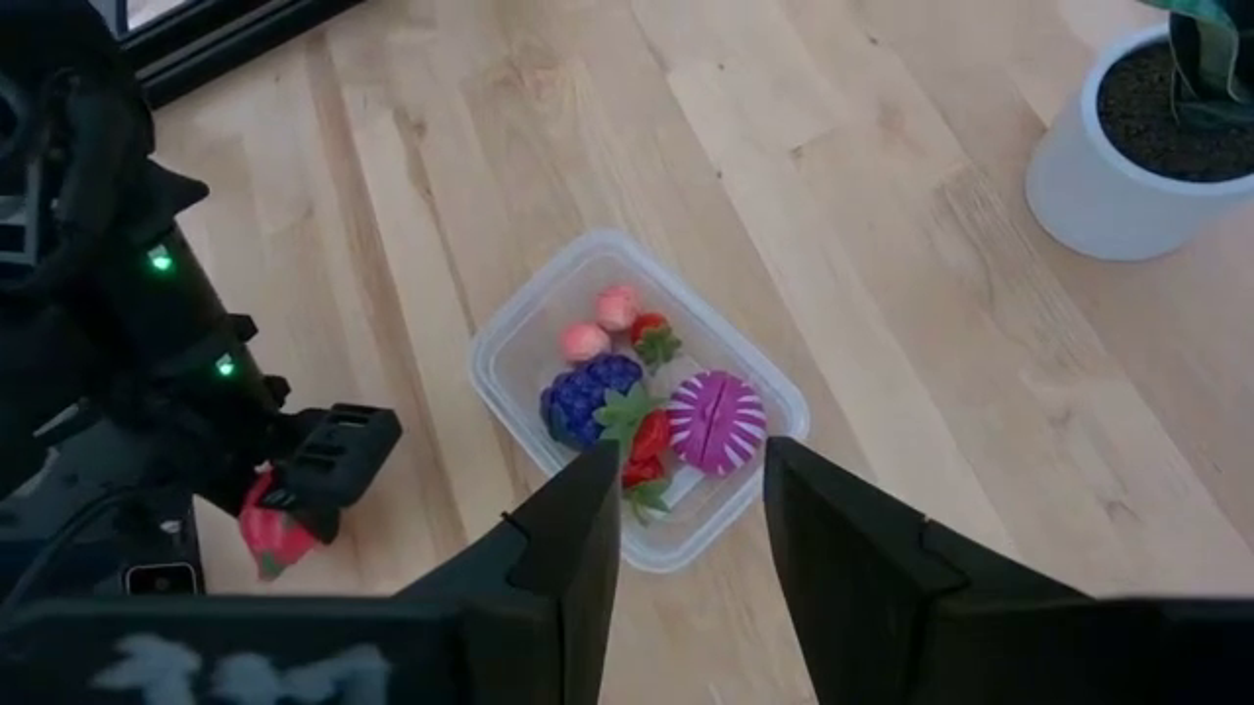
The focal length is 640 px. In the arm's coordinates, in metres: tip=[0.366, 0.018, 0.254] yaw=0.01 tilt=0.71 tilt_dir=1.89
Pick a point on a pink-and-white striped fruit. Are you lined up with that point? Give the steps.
Pink-and-white striped fruit: at (716, 412)
Where the gripper would land, going straight down: (766, 528)
Error right in the picture ~ -0.020 m
Error up in the picture ~ 0.056 m
Picture right, in the arm's axes = (cos(yaw), sin(yaw)) = (cos(0.01), sin(0.01)) = (1.000, 0.010)
Picture up, in the arm's axes = (-sin(yaw), cos(yaw)) = (-0.010, 1.000)
Move = error right * picture right + error up * picture up = -0.020 * (1.000, 0.010) + 0.056 * (-0.010, 1.000) = (-0.021, 0.056) m
Goal = tip + move = (0.366, 0.018) + (-0.021, 0.056) = (0.345, 0.074) m
Length of the move = sqrt((-0.021)**2 + 0.056**2) = 0.060 m
Lined up (within 0.02 m)? 0.060 >= 0.02, so no
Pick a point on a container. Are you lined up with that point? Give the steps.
Container: at (520, 326)
Where the gripper would land, going straight down: (766, 528)
Error right in the picture ~ -0.132 m
Error up in the picture ~ 0.113 m
Picture right, in the arm's axes = (cos(yaw), sin(yaw)) = (cos(0.01), sin(0.01)) = (1.000, 0.010)
Picture up, in the arm's axes = (-sin(yaw), cos(yaw)) = (-0.010, 1.000)
Move = error right * picture right + error up * picture up = -0.132 * (1.000, 0.010) + 0.113 * (-0.010, 1.000) = (-0.133, 0.112) m
Goal = tip + move = (0.366, 0.018) + (-0.133, 0.112) = (0.233, 0.130) m
Length of the move = sqrt((-0.133)**2 + 0.112**2) = 0.174 m
Lined up (within 0.02 m)? 0.174 >= 0.02, so no
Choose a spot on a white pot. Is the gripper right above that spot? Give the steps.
White pot: at (1111, 208)
Where the gripper would land, going straight down: (766, 528)
Error right in the picture ~ 0.180 m
Error up in the picture ~ 0.150 m
Picture right, in the arm's axes = (cos(yaw), sin(yaw)) = (cos(0.01), sin(0.01)) = (1.000, 0.010)
Picture up, in the arm's axes = (-sin(yaw), cos(yaw)) = (-0.010, 1.000)
Move = error right * picture right + error up * picture up = 0.180 * (1.000, 0.010) + 0.150 * (-0.010, 1.000) = (0.178, 0.152) m
Goal = tip + move = (0.366, 0.018) + (0.178, 0.152) = (0.544, 0.170) m
Length of the move = sqrt(0.178**2 + 0.152**2) = 0.234 m
Lined up (within 0.02 m)? 0.234 >= 0.02, so no
